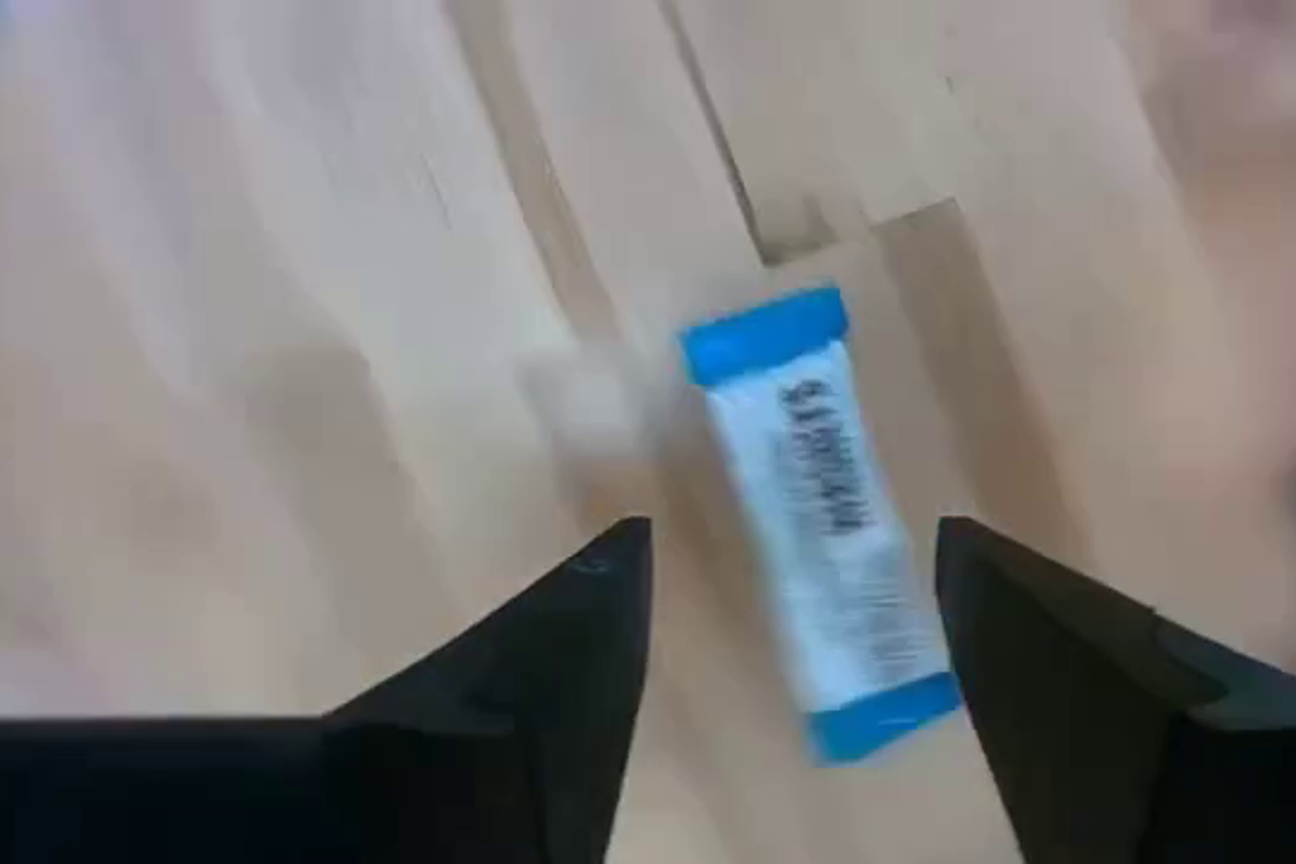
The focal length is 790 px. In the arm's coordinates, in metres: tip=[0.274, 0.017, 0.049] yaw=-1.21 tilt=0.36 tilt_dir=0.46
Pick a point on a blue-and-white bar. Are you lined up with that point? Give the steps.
Blue-and-white bar: pixel (812, 529)
Spot straight below the gripper: (803, 524)
Offset right in the picture ≈ 0.002 m
Offset up in the picture ≈ -0.002 m
Picture right, in the arm's axes = (cos(yaw), sin(yaw)) = (cos(-1.21), sin(-1.21)) = (0.353, -0.936)
Picture up, in the arm's axes = (-sin(yaw), cos(yaw)) = (0.936, 0.353)
Move = offset right · picture right + offset up · picture up = 0.002 · (0.353, -0.936) + (-0.002) · (0.936, 0.353) = (-0.001, -0.003) m
Target = tip + move = (0.274, 0.017) + (-0.001, -0.003) = (0.273, 0.014) m
Length of the move = √((-0.001)² + (-0.003)²) = 0.003 m
Lined up (within 0.02 m)? 0.003 < 0.02, so yes
